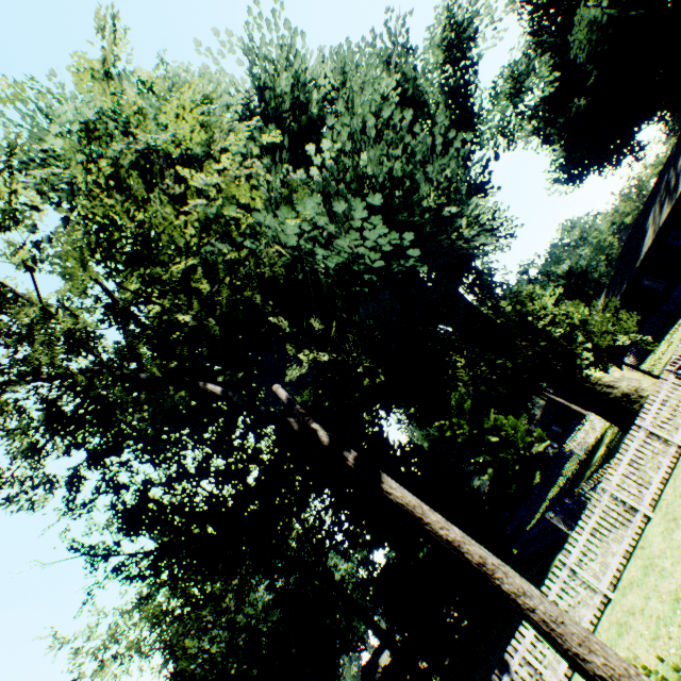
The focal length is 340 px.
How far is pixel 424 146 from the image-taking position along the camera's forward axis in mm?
14273

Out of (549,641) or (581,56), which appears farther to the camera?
(581,56)

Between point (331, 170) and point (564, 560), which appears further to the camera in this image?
point (331, 170)

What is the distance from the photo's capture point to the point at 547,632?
577cm

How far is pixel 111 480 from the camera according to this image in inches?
431

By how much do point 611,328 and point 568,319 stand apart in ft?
9.20

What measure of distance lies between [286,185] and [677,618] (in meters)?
18.1

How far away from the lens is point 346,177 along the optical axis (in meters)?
16.6

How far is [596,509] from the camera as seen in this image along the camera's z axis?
988 centimetres

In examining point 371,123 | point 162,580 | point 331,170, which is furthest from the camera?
point 162,580

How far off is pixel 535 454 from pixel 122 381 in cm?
4707

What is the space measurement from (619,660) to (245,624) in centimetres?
4009

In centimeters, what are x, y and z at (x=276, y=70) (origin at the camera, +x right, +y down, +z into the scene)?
(-398, -1666, 2103)

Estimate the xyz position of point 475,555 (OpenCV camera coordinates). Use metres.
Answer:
(2.61, 4.17, 6.59)

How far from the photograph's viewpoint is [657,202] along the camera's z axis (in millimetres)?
28578

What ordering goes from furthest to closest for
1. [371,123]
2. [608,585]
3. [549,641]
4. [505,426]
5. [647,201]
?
[505,426] → [647,201] → [371,123] → [608,585] → [549,641]

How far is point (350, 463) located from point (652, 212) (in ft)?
120

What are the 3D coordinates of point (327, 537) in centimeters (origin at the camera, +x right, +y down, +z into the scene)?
(-69, 1027, 1772)

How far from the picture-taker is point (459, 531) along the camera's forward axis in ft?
22.8

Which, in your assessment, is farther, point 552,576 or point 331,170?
point 331,170

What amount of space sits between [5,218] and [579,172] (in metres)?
48.8

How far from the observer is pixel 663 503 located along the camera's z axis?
9.30 metres

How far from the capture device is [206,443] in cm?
1572
